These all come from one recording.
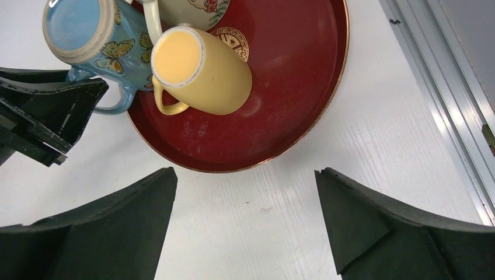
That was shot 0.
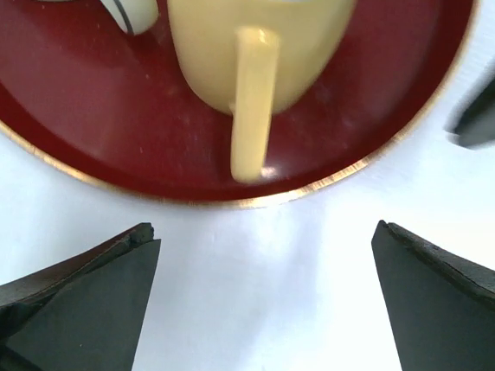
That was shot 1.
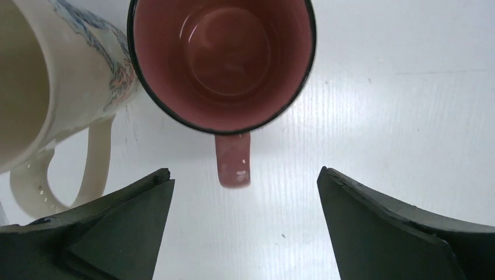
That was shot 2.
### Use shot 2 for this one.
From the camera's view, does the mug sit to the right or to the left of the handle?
Right.

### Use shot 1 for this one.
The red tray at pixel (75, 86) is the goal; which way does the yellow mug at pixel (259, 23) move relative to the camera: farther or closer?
Farther.

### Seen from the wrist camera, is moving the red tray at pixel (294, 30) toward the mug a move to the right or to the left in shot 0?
Left.

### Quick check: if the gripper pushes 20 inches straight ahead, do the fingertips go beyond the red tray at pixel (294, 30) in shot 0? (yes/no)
Yes.

